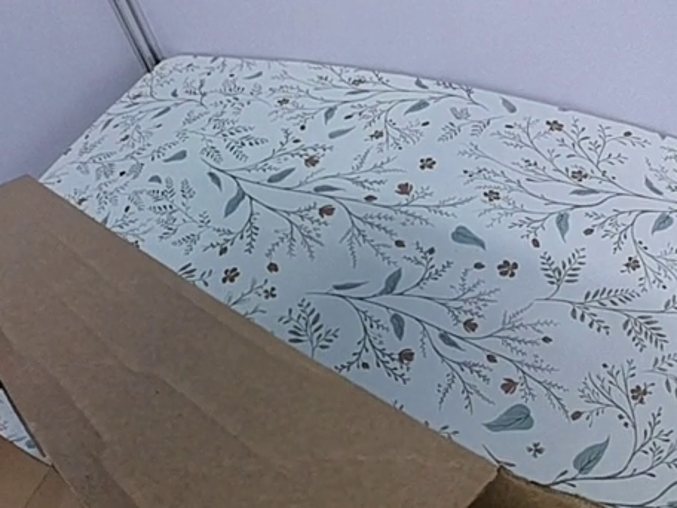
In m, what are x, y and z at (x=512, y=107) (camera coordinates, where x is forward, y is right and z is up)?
(0.511, 0.188, 0.159)

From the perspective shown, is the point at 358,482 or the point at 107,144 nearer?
the point at 358,482

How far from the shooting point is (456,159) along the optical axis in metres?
0.477

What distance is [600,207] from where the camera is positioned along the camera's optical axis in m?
0.410

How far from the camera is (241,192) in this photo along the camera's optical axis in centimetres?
50.8

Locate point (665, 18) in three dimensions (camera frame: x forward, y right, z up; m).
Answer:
(0.365, 0.299, 0.220)

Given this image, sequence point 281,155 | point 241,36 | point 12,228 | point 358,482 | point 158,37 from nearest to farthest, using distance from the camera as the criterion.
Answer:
point 358,482 → point 12,228 → point 281,155 → point 241,36 → point 158,37

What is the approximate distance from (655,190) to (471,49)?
0.244m

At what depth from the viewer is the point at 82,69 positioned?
2.251ft

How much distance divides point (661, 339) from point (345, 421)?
1.091 feet

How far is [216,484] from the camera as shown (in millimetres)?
85

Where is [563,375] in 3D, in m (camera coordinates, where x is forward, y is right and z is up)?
(0.327, 0.159, -0.083)

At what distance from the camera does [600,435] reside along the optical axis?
29.4 centimetres

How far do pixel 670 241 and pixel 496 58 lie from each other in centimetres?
26.5

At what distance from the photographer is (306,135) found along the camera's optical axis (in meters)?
0.543

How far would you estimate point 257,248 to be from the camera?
45.5 centimetres

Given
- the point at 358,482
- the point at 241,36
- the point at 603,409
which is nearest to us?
the point at 358,482

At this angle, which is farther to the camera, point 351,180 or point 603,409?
point 351,180

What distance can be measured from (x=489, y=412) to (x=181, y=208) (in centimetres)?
36.2

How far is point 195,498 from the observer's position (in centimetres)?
8.3

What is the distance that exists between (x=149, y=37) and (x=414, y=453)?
2.748ft

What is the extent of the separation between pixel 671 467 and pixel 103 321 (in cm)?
34.3
